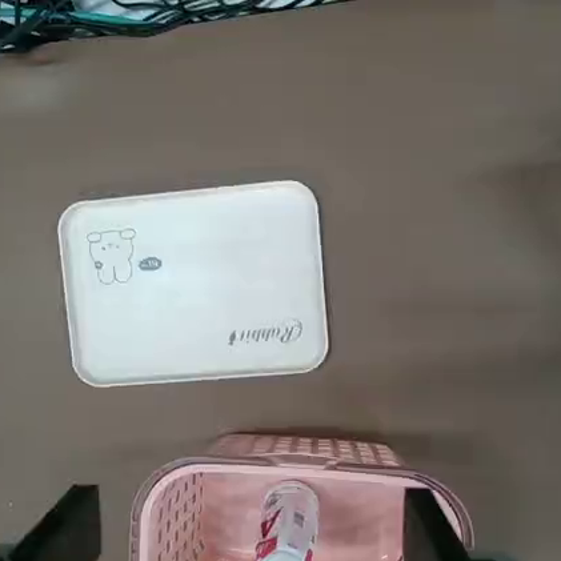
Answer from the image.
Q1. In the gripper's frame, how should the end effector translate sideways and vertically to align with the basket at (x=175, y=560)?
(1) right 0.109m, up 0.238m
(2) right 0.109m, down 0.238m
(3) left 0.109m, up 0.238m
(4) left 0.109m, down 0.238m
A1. 4

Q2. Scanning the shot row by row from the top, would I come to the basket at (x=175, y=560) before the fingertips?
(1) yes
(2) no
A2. 2

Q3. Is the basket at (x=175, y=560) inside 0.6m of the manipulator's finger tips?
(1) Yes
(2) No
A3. 1

